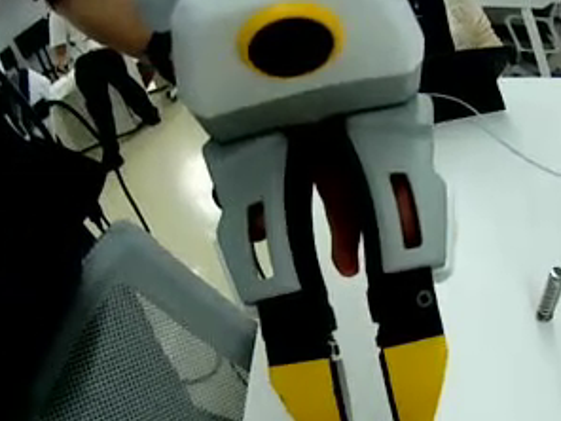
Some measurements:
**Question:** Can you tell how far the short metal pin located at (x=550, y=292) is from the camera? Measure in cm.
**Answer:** 25.7

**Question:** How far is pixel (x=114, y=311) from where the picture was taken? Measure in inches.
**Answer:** 11.7

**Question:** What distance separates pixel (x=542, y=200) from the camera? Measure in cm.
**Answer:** 39.0

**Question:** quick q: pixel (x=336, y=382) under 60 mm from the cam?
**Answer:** No.

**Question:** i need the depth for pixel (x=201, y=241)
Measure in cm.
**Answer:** 182.3

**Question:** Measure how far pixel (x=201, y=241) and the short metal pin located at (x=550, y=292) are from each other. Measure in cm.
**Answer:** 167.1

